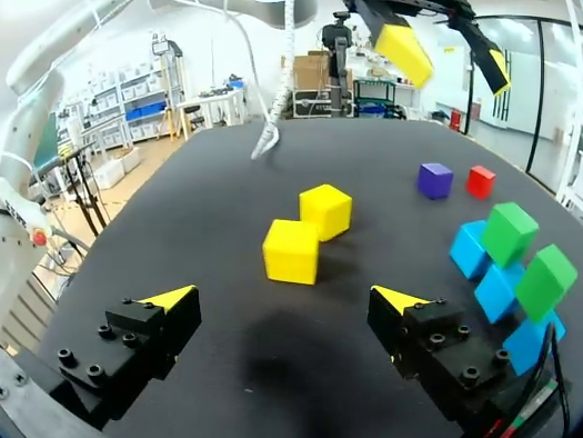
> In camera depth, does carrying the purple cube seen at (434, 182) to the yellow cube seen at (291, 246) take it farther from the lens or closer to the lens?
closer
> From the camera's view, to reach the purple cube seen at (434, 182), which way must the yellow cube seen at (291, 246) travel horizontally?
right
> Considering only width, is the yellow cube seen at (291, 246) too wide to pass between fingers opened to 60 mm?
nope
